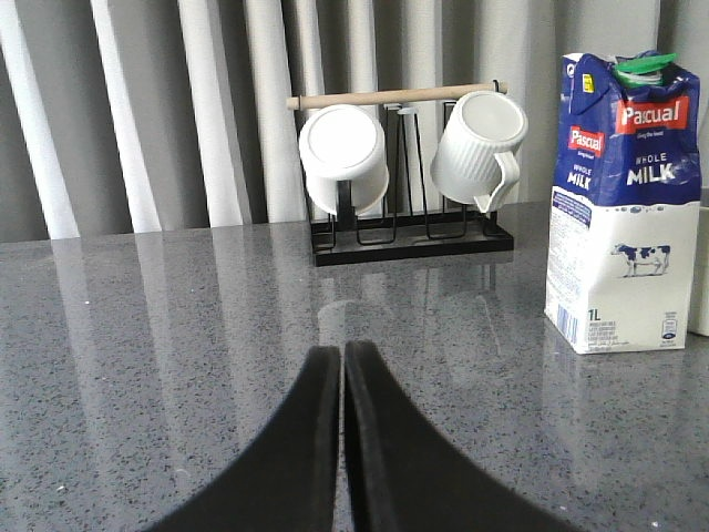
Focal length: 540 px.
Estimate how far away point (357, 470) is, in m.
0.081
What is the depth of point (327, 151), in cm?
52.3
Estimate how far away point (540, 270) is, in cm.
53.2
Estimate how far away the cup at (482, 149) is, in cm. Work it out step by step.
Real size: about 11.7 cm
Opposite edges: (461, 202), (505, 95)
Size in the image = sqrt((505 - 461)^2 + (202 - 95)^2) = 116 px
Distance from the camera = focal length * real size / size in the image = 540 * 11.7 / 116 = 54.5 cm
